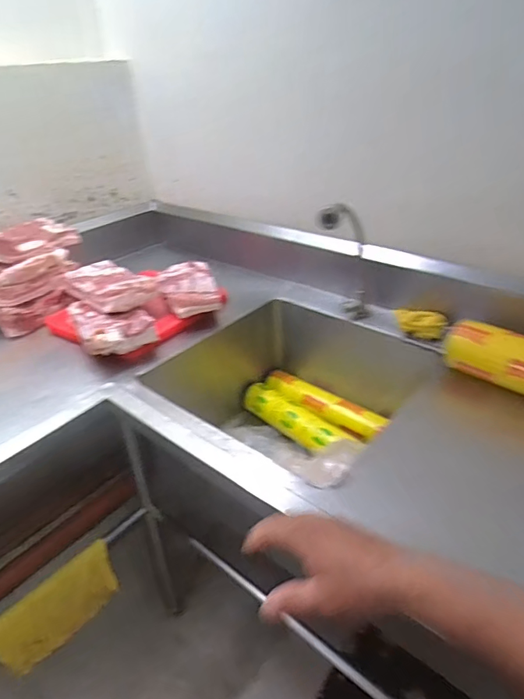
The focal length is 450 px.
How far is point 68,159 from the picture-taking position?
1.355 meters

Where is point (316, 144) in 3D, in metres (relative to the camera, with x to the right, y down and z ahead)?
(0.145, -0.547, 1.212)

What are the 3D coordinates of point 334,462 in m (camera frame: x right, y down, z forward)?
(0.155, 0.241, 0.971)

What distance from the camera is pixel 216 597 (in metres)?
1.362

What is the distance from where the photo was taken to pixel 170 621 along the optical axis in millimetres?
1361

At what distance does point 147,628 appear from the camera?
1.355 metres

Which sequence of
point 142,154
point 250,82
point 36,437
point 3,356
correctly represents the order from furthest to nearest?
point 142,154, point 250,82, point 3,356, point 36,437

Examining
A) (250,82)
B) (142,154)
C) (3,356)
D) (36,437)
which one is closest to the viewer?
(36,437)

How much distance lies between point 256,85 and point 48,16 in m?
0.831

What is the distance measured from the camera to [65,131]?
1.324 meters

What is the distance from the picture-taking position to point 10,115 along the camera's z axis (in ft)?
3.992

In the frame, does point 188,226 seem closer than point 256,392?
No

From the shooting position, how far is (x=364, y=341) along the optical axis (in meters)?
1.174

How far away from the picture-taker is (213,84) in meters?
1.318

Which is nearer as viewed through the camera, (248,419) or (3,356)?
(3,356)

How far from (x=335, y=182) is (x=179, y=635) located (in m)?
1.382

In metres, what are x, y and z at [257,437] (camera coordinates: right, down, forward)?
(-0.012, 0.241, 1.237)

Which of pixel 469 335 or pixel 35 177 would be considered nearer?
pixel 469 335

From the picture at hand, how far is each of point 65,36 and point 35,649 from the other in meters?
1.803

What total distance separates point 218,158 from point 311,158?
13.05 inches

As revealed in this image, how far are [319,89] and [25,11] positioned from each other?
1100 millimetres

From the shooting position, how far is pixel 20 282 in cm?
118.1

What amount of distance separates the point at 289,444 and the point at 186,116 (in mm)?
1040
